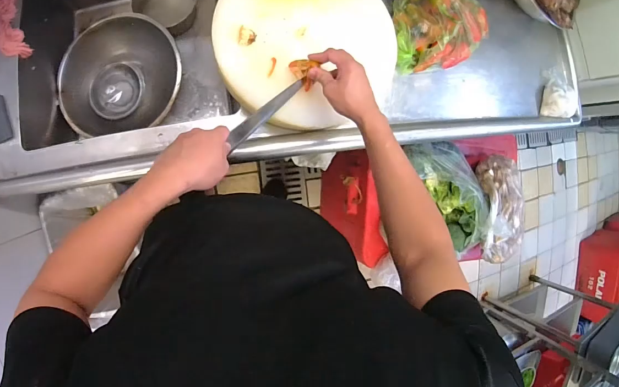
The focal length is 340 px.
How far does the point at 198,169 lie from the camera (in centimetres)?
39.8

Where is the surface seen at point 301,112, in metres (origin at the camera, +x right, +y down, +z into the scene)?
(-0.014, -0.150, 0.621)

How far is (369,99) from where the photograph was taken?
1.698 ft

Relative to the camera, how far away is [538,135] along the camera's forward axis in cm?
195.0

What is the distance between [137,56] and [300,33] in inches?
22.56

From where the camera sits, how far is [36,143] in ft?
2.265

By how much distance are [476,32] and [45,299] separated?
936mm

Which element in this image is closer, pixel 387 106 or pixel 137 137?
pixel 137 137

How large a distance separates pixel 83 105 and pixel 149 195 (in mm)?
680

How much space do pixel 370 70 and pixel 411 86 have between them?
0.163 metres

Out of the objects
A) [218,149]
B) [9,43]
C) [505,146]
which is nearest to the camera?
[218,149]

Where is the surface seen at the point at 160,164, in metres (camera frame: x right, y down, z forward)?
(-0.182, -0.035, 0.389)

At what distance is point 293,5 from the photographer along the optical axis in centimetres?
58.4

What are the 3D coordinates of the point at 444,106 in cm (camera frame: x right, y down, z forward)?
(33.7, -20.8, 77.3)

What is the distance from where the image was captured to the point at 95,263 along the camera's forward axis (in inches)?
12.33

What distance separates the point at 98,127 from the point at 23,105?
0.833 feet

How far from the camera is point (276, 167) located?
5.005 ft

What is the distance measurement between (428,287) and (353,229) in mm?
710

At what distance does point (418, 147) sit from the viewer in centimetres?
94.5

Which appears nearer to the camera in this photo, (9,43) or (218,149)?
(218,149)

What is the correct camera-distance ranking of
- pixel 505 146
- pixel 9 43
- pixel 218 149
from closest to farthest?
1. pixel 218 149
2. pixel 9 43
3. pixel 505 146

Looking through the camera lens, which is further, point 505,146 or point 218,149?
point 505,146

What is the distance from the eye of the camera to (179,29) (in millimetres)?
876
